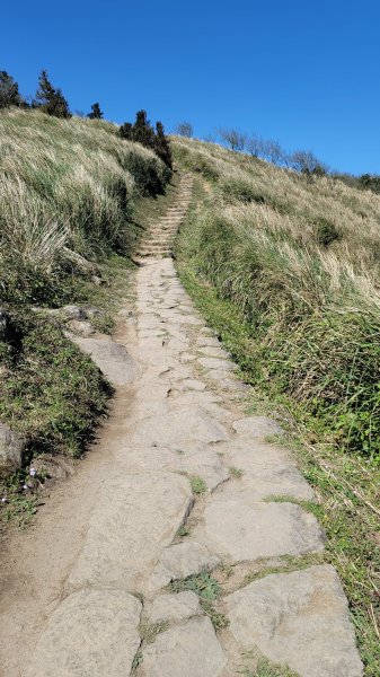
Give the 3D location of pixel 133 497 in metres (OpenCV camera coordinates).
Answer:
(-0.29, 0.82, 2.34)

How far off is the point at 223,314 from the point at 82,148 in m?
7.88

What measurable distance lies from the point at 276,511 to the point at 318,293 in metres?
2.81

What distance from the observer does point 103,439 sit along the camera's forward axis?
2.94m

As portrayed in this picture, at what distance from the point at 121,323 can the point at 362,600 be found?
13.2ft

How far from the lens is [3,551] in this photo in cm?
196

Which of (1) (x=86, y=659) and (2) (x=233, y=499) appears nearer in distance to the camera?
(1) (x=86, y=659)

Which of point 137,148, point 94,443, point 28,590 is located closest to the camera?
point 28,590

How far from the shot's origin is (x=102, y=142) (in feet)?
46.0

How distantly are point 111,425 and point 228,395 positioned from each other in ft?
3.35

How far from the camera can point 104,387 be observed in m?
3.54

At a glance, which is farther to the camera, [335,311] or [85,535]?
[335,311]

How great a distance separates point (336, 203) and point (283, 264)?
13282mm

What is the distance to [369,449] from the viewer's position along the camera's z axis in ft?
9.80

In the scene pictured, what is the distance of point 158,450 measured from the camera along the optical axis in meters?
2.80

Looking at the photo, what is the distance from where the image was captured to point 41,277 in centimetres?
512

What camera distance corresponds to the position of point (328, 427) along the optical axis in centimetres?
325

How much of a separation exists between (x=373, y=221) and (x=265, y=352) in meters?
11.4

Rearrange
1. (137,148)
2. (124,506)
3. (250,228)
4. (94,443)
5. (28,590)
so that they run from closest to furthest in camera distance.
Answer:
(28,590) → (124,506) → (94,443) → (250,228) → (137,148)

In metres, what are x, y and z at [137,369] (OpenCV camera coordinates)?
(-0.48, 0.28, 4.10)

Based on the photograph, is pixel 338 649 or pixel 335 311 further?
pixel 335 311

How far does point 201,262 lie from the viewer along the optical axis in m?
8.23

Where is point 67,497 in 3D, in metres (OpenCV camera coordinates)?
(-0.64, 0.82, 2.35)
